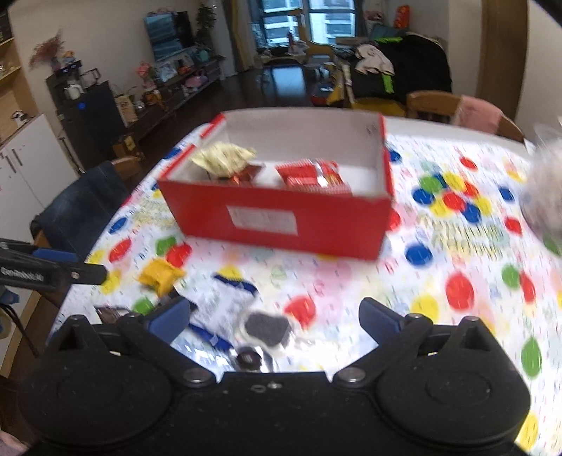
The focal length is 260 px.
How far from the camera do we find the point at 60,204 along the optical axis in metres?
0.47

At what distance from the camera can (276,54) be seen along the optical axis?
9.075 feet

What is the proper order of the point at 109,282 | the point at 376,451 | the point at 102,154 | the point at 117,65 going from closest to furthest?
the point at 376,451, the point at 109,282, the point at 102,154, the point at 117,65

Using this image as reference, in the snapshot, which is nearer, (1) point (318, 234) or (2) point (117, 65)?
(1) point (318, 234)

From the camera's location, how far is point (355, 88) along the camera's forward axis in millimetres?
1634

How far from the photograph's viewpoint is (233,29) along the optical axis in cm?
346.5

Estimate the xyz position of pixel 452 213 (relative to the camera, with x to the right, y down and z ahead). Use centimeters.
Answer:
(27.2, -3.9, 33.7)

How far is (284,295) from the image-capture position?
0.30 metres

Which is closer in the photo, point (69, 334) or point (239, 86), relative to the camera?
point (69, 334)

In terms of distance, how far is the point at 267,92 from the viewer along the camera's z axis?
2.99 meters

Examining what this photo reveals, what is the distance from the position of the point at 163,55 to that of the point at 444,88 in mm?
3399

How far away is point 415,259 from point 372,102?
1.88 metres

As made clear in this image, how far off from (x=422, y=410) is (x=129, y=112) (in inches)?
113.09

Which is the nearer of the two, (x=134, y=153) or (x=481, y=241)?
(x=481, y=241)

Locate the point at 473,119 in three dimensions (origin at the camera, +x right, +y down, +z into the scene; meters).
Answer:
(0.654, -0.394, 0.613)

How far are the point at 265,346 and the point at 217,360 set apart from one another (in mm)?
51

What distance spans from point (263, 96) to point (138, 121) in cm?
152.3

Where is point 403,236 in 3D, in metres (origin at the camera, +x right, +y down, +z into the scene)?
(0.172, -0.004, 0.325)

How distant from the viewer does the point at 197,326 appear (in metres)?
0.27

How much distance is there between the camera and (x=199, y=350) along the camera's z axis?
0.838 feet

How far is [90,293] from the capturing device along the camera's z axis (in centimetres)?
33.3

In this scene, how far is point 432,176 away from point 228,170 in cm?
35.2

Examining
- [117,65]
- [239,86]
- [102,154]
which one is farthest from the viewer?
[239,86]
